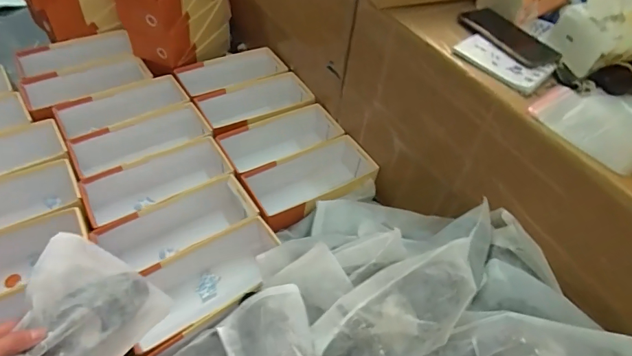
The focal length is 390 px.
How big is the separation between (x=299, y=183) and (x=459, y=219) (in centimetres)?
42.0

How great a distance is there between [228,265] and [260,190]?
0.187 metres

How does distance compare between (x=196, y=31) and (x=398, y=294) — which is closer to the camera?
(x=398, y=294)

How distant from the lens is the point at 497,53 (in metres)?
0.604

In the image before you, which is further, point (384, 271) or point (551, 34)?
point (551, 34)

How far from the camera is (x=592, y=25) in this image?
1.870 ft

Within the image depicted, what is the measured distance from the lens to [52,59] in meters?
1.051

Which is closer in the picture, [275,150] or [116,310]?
[116,310]

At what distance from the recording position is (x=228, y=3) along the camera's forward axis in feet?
3.785

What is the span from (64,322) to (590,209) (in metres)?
0.671

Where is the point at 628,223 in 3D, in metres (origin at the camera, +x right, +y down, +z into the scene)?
(0.366, 0.053, 0.455)

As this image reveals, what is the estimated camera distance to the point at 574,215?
527 millimetres

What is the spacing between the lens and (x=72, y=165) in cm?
79.7

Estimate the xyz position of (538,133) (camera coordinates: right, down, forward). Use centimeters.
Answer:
(29.4, -5.9, 51.5)

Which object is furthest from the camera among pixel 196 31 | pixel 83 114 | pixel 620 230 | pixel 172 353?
pixel 196 31

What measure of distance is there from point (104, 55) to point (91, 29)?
0.326 ft

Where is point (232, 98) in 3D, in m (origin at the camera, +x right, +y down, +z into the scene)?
(-0.220, -0.209, 1.026)

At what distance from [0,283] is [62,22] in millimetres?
709

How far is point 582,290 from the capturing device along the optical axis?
55.0cm

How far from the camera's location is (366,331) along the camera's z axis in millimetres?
510

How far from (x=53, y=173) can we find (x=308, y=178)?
0.538 m

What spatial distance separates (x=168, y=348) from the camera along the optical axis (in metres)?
0.590

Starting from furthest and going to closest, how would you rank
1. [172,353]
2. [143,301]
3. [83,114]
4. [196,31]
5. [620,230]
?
[196,31], [83,114], [172,353], [143,301], [620,230]
